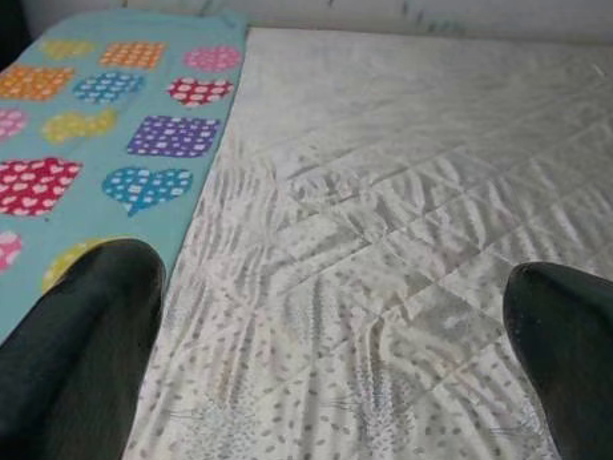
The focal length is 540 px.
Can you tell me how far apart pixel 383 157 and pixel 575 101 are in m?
0.469

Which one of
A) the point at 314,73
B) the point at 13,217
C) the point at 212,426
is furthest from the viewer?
the point at 314,73

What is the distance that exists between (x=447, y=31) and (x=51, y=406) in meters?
1.439

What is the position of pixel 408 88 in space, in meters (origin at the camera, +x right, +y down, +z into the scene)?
(0.199, -0.276, 1.070)

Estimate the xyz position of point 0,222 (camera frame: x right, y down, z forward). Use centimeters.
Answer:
(-39.1, -0.9, 68.7)

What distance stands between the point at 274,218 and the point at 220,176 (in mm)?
131

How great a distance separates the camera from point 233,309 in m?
0.586

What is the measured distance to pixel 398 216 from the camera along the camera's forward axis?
28.79 inches

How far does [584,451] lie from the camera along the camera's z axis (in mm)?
76

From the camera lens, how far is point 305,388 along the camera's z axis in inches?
19.99

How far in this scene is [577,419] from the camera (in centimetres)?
7.8

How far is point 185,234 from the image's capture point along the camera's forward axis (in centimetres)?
68.4

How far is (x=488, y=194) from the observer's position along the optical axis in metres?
0.781

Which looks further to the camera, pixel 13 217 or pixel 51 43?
pixel 51 43

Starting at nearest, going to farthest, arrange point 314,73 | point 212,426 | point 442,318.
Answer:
point 212,426
point 442,318
point 314,73

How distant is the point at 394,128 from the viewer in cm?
93.3

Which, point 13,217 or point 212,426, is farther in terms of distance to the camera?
point 13,217

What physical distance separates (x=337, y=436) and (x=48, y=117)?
28.80 inches

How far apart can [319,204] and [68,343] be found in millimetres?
686

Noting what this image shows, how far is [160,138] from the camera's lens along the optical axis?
870 millimetres

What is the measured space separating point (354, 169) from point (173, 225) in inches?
11.34

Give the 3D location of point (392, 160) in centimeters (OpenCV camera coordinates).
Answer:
(13.3, -10.8, 85.1)

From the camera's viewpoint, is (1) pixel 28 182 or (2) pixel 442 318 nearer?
(2) pixel 442 318
